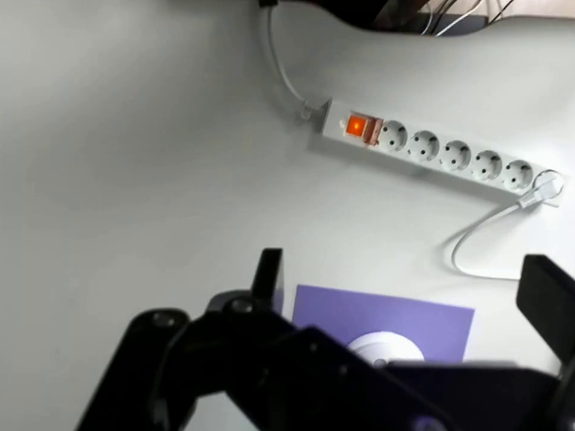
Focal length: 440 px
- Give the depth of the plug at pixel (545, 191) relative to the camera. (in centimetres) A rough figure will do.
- 53cm
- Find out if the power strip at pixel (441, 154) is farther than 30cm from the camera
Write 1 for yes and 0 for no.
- 1
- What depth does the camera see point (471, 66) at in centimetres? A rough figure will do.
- 55cm
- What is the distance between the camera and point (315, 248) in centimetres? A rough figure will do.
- 61cm
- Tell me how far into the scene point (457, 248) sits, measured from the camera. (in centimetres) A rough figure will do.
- 60cm
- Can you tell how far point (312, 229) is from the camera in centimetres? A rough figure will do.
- 61cm
